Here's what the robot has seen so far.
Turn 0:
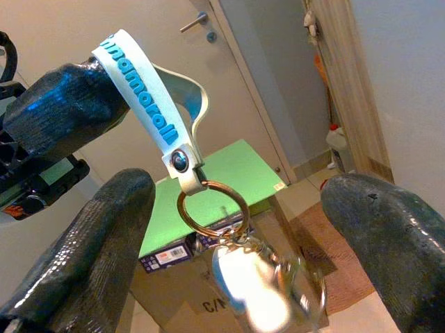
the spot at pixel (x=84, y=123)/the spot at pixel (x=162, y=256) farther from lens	The spot at pixel (x=162, y=256).
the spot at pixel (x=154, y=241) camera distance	28.5 inches.
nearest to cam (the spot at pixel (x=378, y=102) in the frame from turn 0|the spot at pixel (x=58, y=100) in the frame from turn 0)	The spot at pixel (x=58, y=100) in the frame from turn 0.
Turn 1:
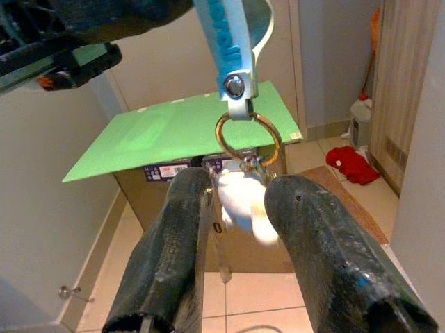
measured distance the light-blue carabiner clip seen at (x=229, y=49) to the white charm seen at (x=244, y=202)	2.2 inches.
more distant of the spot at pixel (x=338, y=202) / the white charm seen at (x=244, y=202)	The white charm seen at (x=244, y=202).
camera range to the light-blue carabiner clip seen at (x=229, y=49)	3.8 inches.
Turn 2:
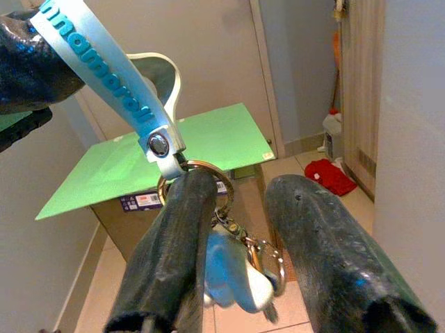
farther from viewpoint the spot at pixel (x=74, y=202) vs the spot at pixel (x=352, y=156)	The spot at pixel (x=352, y=156).
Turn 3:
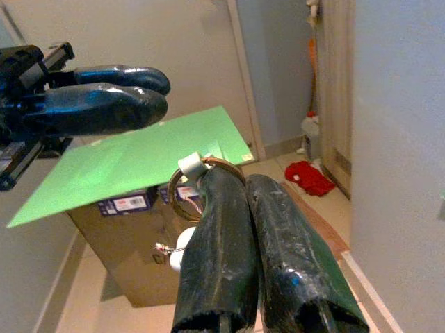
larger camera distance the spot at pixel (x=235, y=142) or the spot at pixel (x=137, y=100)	The spot at pixel (x=235, y=142).
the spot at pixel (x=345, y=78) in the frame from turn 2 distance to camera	41.0 inches.
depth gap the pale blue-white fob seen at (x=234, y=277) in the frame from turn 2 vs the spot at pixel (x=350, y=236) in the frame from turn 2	1.6 inches.
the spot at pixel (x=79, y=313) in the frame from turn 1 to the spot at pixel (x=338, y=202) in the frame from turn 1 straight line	49.0 inches.
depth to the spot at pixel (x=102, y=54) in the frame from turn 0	4.2 inches.
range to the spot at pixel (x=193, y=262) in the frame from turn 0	31.2 inches.
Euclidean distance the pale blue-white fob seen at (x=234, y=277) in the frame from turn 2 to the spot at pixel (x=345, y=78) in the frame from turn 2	43.4 inches.
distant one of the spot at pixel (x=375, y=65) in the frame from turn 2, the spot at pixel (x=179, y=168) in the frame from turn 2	The spot at pixel (x=375, y=65) in the frame from turn 2.
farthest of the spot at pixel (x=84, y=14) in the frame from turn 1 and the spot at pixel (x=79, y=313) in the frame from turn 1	The spot at pixel (x=79, y=313) in the frame from turn 1.
